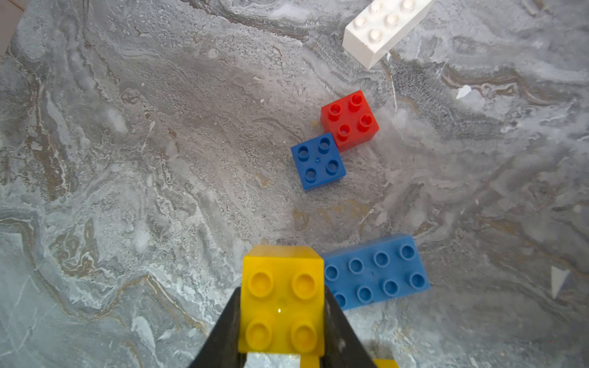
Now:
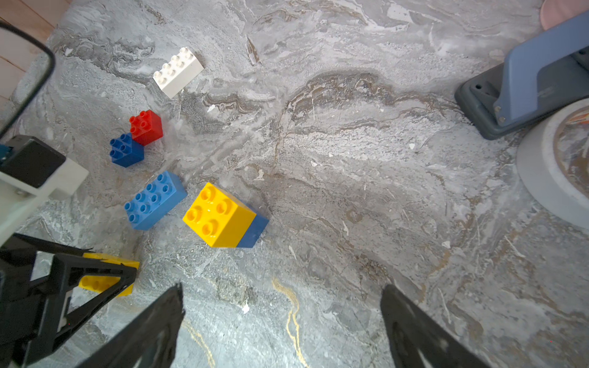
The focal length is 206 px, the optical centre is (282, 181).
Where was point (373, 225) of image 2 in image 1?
out of view
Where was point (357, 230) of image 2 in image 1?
out of view
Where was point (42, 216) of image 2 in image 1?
[149, 272]
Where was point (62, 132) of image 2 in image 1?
[144, 120]
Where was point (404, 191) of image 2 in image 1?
out of view
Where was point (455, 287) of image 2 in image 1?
out of view
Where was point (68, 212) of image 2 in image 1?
[204, 268]
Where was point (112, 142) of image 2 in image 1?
[301, 151]
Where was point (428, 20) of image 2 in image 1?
out of view
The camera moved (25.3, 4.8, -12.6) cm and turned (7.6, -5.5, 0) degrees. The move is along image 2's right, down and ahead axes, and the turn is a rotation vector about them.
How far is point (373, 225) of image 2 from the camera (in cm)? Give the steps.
In image 1: out of view, so can't triangulate
Estimated depth ~ 19.2 cm
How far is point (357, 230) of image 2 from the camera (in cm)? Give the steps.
In image 1: out of view, so can't triangulate
Estimated depth ~ 19.4 cm
